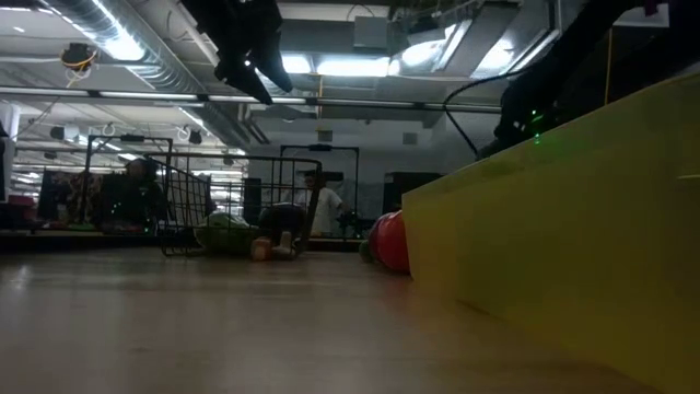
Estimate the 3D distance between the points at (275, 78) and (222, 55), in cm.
9.1
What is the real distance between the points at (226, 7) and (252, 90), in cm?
12.5
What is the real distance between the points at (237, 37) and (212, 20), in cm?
7.0
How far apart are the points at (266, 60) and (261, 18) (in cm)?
5.8
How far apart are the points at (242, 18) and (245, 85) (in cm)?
10.2
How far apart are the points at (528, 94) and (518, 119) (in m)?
0.04
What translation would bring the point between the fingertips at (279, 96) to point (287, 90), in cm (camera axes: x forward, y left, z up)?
-4.0, -1.9, -0.2
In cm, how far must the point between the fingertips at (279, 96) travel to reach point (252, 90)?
5.4
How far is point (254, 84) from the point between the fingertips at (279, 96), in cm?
5.6
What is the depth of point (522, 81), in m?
0.57
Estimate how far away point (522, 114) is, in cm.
56.2
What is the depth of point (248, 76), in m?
0.58
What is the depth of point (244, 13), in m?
0.50
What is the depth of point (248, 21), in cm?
44.2
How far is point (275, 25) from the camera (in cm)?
45.8
